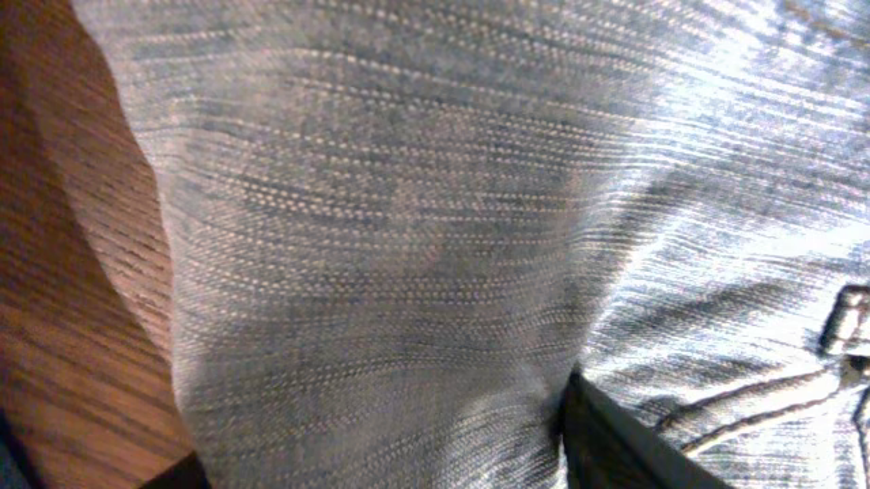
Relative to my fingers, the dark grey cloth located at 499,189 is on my right.
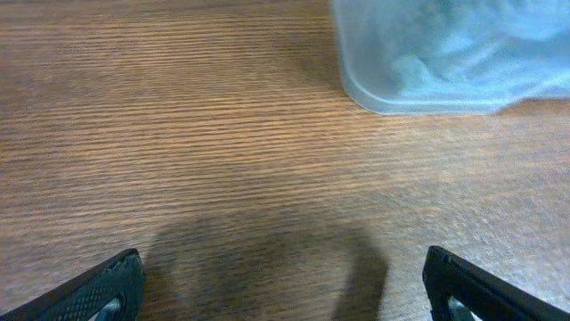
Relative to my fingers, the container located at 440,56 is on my right.
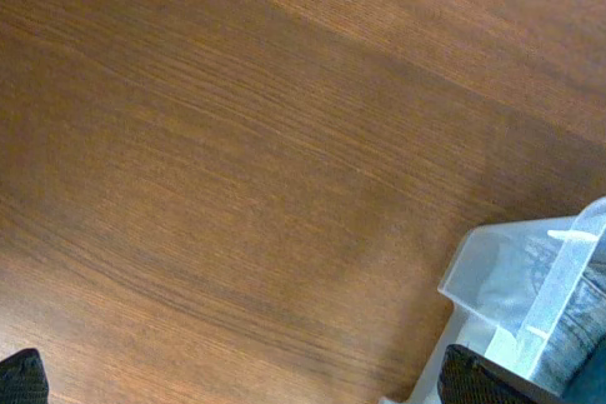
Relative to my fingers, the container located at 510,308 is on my right.
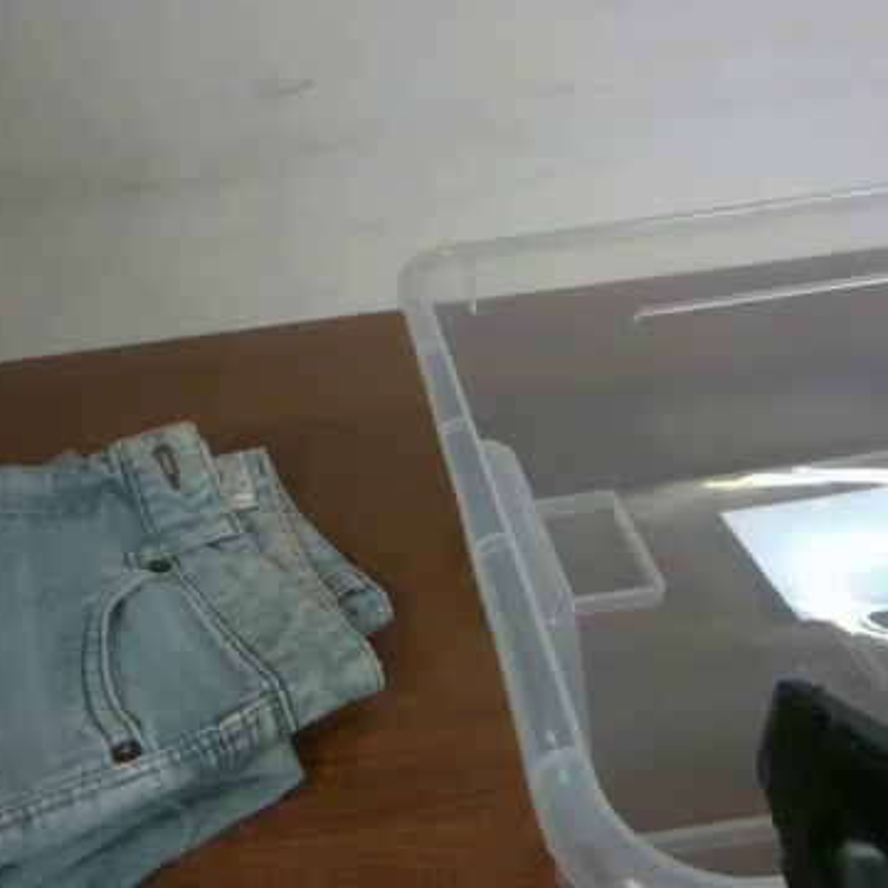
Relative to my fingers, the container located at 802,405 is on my right.
